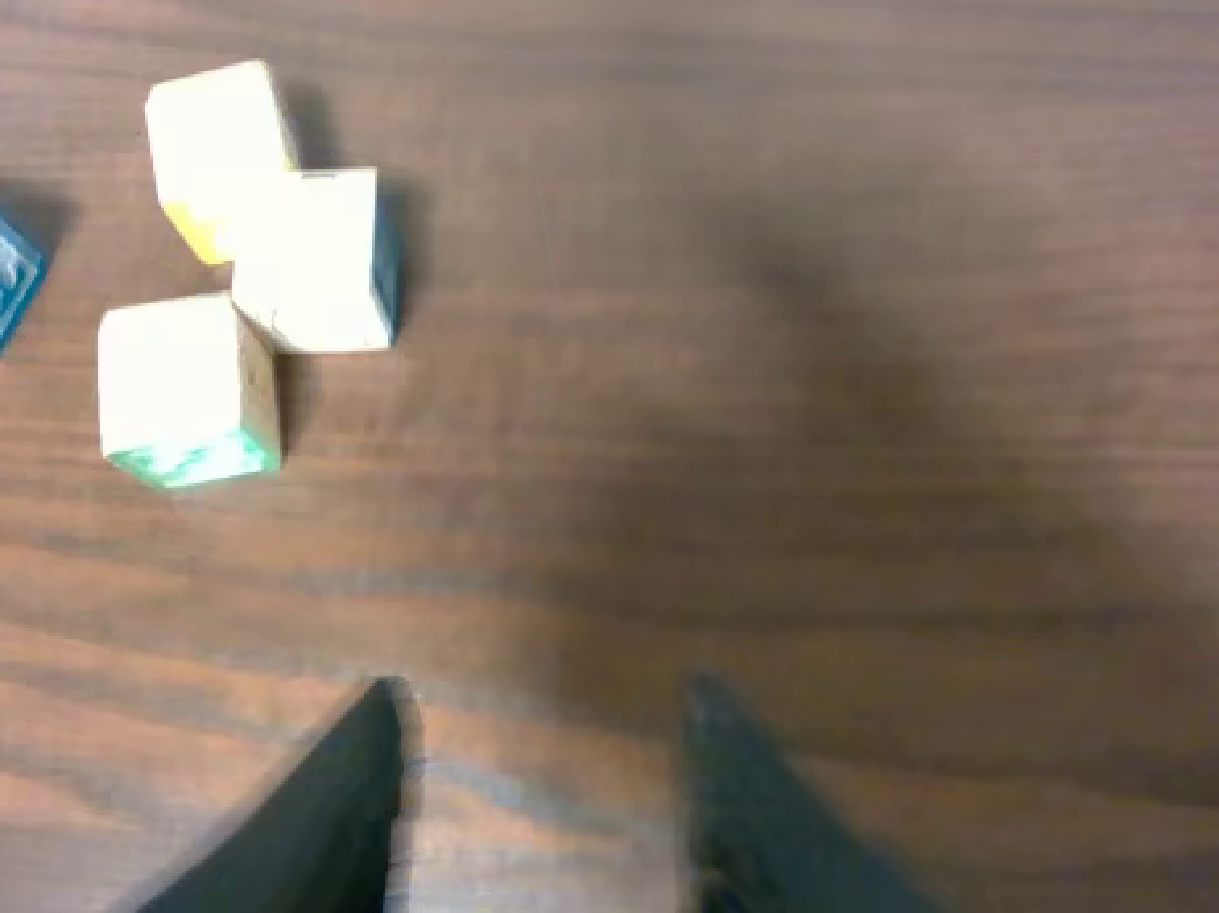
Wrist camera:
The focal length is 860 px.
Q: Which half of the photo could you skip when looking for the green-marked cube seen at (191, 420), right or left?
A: Right
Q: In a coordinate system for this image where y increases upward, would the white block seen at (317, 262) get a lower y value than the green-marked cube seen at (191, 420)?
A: No
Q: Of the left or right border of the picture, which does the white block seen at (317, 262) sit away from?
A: Right
